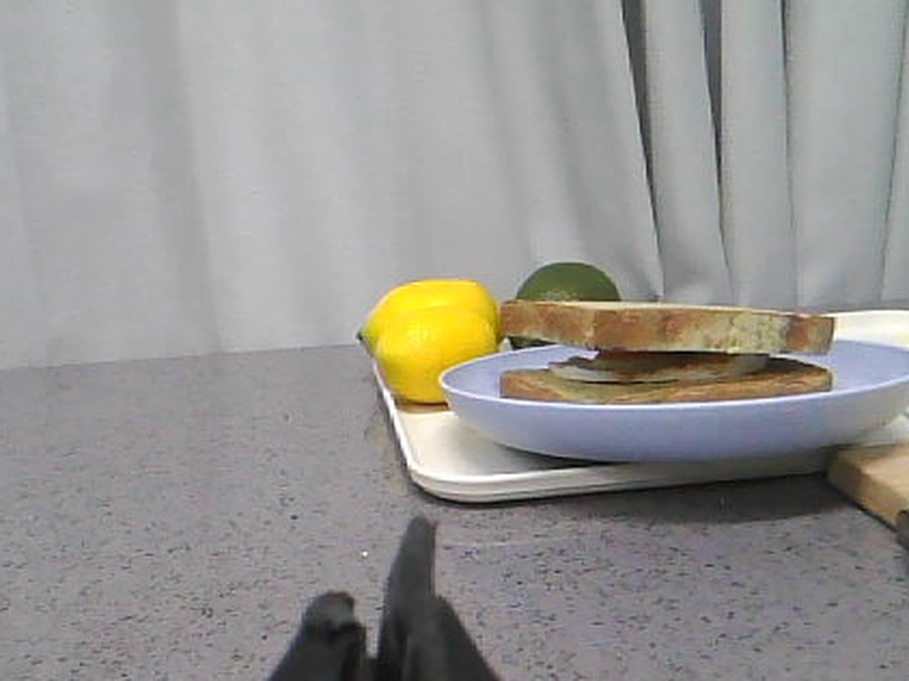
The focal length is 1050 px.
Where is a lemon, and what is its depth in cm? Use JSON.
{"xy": [429, 339], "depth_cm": 58.2}
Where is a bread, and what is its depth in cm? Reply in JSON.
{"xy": [597, 326], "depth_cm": 45.0}
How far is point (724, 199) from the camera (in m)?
0.806
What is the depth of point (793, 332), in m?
0.480
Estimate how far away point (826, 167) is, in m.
0.802
